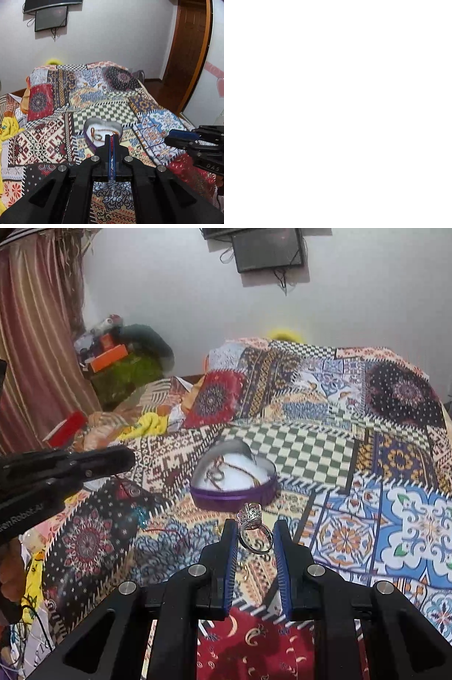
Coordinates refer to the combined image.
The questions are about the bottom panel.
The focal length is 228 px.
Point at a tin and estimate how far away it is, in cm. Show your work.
Location: (233, 498)
Edge pixels: (192, 475), (277, 475)
Apparent size = 277 - 192 = 85 px
Real size ≈ 9.8 cm
Distance from the camera = focal length × real size / apparent size = 228 × 9.8 / 85 = 26.3 cm
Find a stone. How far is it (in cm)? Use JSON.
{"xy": [248, 514], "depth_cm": 15.7}
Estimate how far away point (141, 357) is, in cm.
140.5
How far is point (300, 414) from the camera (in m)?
0.450
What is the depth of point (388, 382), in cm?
53.8
